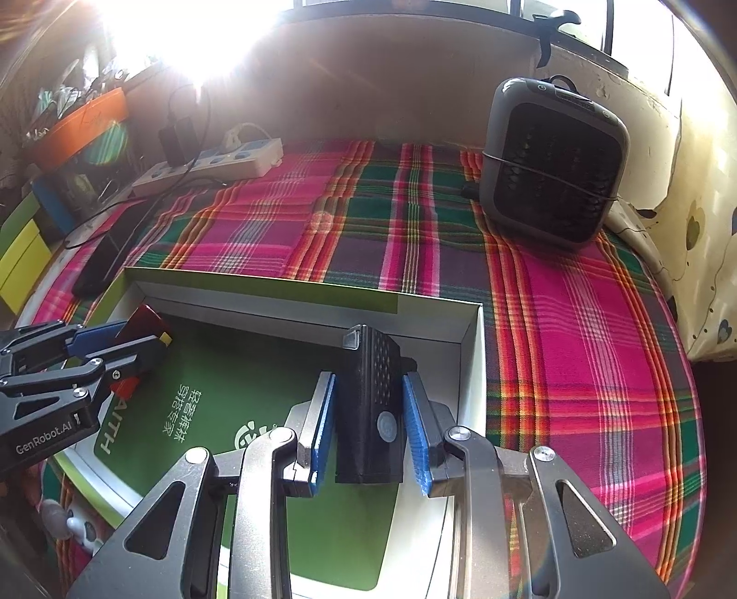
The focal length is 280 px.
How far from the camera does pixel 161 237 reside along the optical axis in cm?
23.1

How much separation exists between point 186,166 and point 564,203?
1.439 ft

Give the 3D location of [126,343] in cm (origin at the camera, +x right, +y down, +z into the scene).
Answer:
(-13.8, 1.9, 11.9)

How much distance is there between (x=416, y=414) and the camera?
9.0cm

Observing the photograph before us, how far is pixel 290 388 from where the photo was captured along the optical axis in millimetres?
136

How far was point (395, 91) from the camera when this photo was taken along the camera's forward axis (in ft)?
0.938

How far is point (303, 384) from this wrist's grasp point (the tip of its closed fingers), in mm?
34

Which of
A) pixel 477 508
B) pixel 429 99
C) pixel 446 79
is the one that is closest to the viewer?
pixel 477 508

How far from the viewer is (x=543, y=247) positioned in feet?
0.674

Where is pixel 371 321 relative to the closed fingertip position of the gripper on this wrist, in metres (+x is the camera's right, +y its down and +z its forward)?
(0.002, -0.030, 0.012)

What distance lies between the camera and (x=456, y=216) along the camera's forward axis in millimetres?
228

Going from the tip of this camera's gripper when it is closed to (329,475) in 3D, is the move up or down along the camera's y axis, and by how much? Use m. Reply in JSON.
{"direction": "down", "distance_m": 0.038}

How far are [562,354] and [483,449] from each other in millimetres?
114

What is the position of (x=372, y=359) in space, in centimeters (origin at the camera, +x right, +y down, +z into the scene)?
(0.3, 2.0, 11.3)

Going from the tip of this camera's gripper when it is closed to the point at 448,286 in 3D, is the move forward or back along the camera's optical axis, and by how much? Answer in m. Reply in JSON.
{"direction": "forward", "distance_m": 0.050}

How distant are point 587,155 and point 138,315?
31.2 centimetres

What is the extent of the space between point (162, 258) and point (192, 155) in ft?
0.688

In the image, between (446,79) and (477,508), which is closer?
(477,508)

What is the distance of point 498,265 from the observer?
19.0cm

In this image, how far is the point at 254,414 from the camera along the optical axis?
0.127 m

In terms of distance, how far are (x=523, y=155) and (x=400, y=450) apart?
0.206 metres

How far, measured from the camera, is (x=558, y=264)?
0.195 metres

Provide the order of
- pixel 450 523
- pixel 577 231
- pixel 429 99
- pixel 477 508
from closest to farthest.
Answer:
pixel 477 508 → pixel 450 523 → pixel 577 231 → pixel 429 99

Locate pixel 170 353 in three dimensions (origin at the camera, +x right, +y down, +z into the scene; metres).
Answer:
(-0.125, 0.028, 0.148)

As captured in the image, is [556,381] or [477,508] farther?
[556,381]

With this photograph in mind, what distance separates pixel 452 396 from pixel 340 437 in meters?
0.060

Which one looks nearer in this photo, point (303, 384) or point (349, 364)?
point (349, 364)
